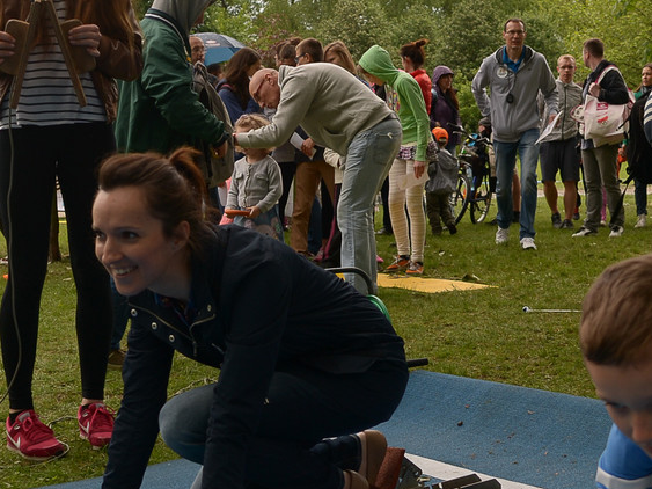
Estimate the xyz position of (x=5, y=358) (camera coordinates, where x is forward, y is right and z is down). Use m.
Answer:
(4.30, -1.27, 0.45)

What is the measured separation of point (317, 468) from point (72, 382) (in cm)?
288

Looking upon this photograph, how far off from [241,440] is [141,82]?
105 inches

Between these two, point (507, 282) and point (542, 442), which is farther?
point (507, 282)

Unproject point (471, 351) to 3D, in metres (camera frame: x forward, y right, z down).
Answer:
(6.00, 0.83, 0.61)

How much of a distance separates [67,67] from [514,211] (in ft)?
34.8

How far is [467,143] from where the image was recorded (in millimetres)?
16040

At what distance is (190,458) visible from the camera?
10.4 feet

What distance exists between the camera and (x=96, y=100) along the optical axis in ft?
14.0

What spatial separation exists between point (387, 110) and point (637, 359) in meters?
5.40

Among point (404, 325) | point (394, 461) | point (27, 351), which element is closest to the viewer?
point (394, 461)

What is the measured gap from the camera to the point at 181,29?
16.3 feet

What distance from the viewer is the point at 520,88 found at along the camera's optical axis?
35.3 feet

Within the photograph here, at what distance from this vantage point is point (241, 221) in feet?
27.5

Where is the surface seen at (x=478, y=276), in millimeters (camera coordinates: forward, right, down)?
(8997, 1313, 273)

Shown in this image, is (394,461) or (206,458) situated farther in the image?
(394,461)

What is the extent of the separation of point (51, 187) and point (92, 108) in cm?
35

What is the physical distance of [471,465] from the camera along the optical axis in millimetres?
4195

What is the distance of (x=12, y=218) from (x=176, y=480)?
1193 millimetres

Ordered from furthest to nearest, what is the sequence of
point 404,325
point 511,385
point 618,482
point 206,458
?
point 404,325 → point 511,385 → point 206,458 → point 618,482

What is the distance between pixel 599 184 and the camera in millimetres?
12054

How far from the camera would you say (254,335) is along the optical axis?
2.69 meters

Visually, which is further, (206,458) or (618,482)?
(206,458)
